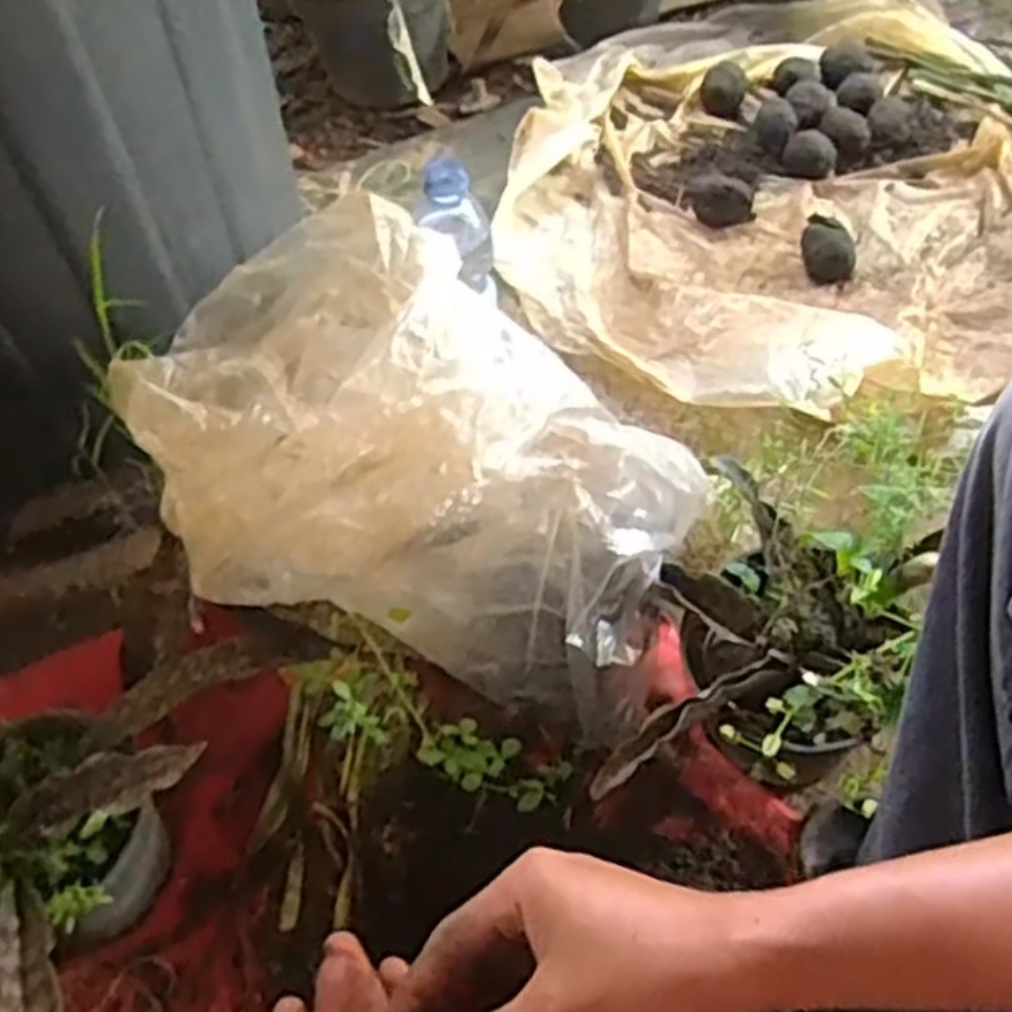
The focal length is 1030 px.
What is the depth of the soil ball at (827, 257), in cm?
99.9
